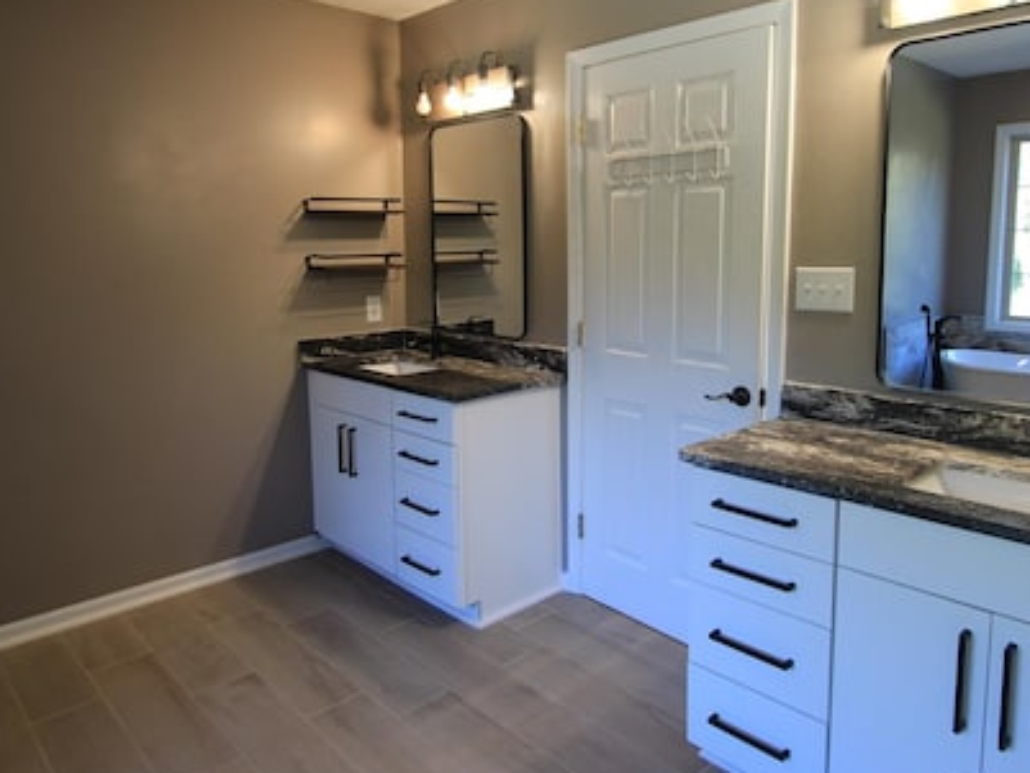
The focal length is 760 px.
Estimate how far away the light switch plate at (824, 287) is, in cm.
226.4
